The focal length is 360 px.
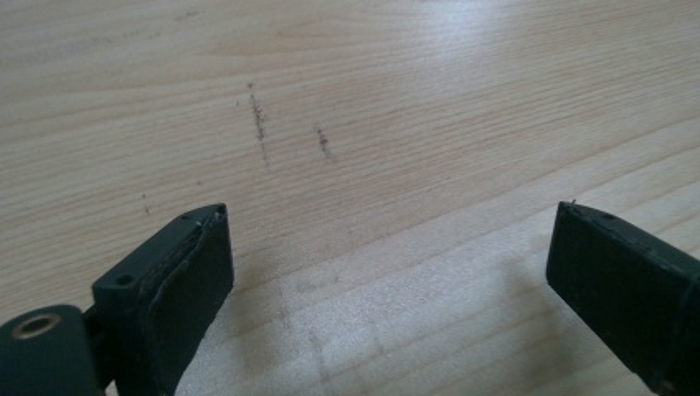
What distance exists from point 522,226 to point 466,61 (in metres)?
0.073

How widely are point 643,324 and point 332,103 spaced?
11.1cm

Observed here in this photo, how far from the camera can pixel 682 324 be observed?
58 millimetres

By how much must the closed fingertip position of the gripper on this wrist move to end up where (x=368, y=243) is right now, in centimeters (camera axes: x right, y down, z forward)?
(-0.4, 0.8, -0.2)

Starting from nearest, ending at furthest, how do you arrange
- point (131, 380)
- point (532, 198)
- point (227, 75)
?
point (131, 380), point (532, 198), point (227, 75)

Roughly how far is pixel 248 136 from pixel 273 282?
0.056 metres

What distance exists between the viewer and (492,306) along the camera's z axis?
100 mm

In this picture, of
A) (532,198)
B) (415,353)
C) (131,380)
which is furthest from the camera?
(532,198)

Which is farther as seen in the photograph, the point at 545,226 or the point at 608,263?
the point at 545,226

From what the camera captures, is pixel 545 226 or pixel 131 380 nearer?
pixel 131 380

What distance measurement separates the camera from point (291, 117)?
13.4 centimetres

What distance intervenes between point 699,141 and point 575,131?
41 mm

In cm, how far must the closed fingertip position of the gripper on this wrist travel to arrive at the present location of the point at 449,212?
2.2

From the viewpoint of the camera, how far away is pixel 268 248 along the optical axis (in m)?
0.111

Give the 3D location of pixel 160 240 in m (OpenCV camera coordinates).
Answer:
(-0.037, 0.008, 0.070)

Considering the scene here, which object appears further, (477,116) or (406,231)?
(477,116)

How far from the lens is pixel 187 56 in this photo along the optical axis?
0.153m

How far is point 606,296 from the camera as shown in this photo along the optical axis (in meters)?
0.072

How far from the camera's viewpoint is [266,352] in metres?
0.096

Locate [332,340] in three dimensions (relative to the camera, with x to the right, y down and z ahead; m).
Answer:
(-0.004, 0.039, 0.097)

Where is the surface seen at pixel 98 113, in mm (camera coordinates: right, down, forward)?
(-98, -33, 139)

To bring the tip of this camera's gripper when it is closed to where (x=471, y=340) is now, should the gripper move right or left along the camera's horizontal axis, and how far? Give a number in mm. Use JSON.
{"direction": "right", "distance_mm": 22}

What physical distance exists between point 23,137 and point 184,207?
75 millimetres

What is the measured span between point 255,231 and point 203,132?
0.047 metres

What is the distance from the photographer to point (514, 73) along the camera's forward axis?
0.463ft

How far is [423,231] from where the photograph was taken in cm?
11.1

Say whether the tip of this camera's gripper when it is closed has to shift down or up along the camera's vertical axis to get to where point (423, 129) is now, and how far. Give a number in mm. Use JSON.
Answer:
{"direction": "up", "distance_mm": 31}
